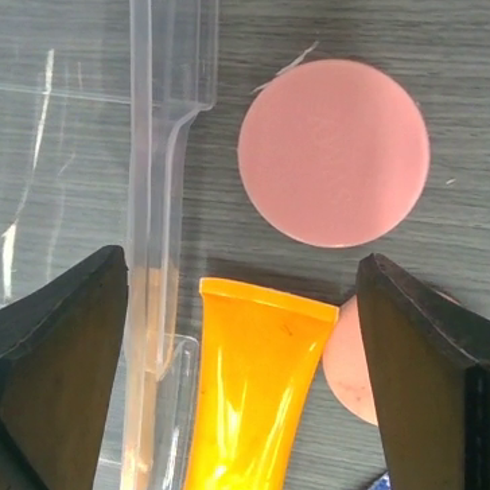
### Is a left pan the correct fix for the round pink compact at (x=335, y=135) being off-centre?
No

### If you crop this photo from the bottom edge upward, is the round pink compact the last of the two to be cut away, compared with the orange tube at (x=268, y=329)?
Yes

